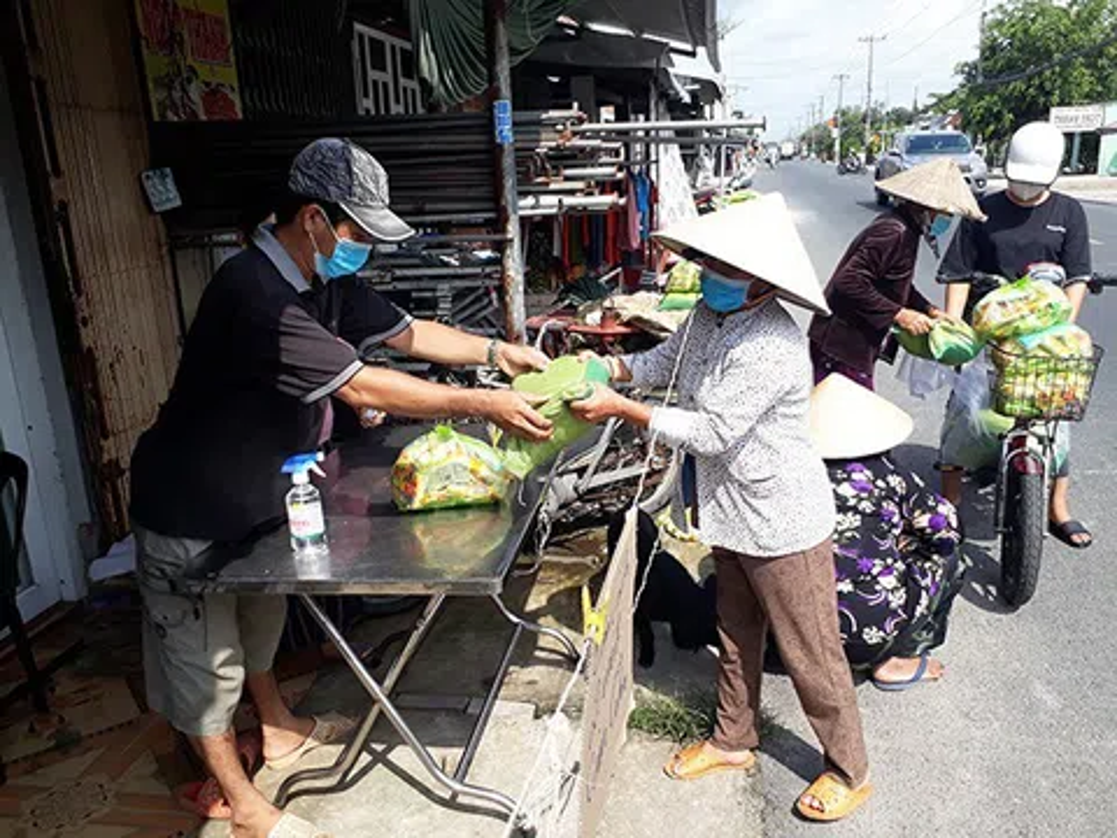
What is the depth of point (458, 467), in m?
2.64
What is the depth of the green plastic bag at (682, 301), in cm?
587.5
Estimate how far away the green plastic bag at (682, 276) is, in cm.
596.9
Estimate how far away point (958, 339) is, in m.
3.85
